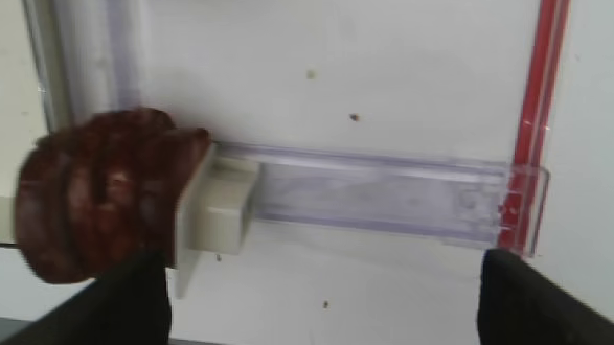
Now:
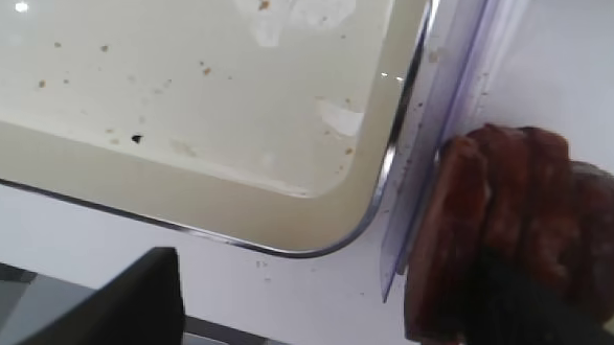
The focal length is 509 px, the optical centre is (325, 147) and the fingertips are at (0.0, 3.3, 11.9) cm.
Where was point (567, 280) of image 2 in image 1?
[115, 214]
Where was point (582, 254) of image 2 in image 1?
[135, 193]
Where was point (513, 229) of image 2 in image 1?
[85, 183]
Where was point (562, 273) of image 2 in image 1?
[110, 209]
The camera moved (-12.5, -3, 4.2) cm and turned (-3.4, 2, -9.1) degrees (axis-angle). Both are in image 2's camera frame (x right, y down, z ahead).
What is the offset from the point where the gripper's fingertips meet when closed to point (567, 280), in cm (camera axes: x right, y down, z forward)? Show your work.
Match in image 1: (115, 214)
Lens distortion: small
Corrected for the turn = (115, 214) rotated by (3.4, -2, 9.1) degrees = (89, 149)
Parallax in x = 89 - 567 = -478 px
Pixels from centre = 89 - 325 = -236 px
Depth = (focal length * move right - pixels from centre * move ahead) / parallax = (509 * (-12.5) - (-236) * 4.2) / (-478) = (-6362.5 - (-991.2)) / (-478) = -5371.3 / (-478) = 11.2 cm
Right of the camera = (x - centre x) * depth / focal length = (567 - 325) * 11.2 / 509 = 5.3 cm
Down from the camera = (y - centre y) * depth / focal length = (280 - 147) * 11.2 / 509 = 2.9 cm
From the fingertips = (right, down, depth) - fingertips = (5.3, 2.9, 11.2) - (0.0, 3.3, 11.9) = (5.3, -0.4, -0.7) cm
Between the fingers? no
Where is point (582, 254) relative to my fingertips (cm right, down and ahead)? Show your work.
Match in image 1: (135, 193)
Lens distortion: small
Corrected for the turn = (135, 193) rotated by (3.4, -2, 9.1) degrees = (112, 131)
Parallax in x = 112 - 582 = -470 px
Pixels from centre = 112 - 325 = -213 px
Depth = (focal length * move right - pixels from centre * move ahead) / parallax = (509 * (-12.5) - (-213) * 4.2) / (-470) = (-6362.5 - (-894.6)) / (-470) = -5467.9 / (-470) = 11.6 cm
Right of the camera = (x - centre x) * depth / focal length = (582 - 325) * 11.6 / 509 = 5.9 cm
Down from the camera = (y - centre y) * depth / focal length = (254 - 147) * 11.6 / 509 = 2.4 cm
From the fingertips = (right, down, depth) - fingertips = (5.9, 2.4, 11.6) - (0.0, 3.3, 11.9) = (5.9, -0.9, -0.3) cm
Between the fingers? no
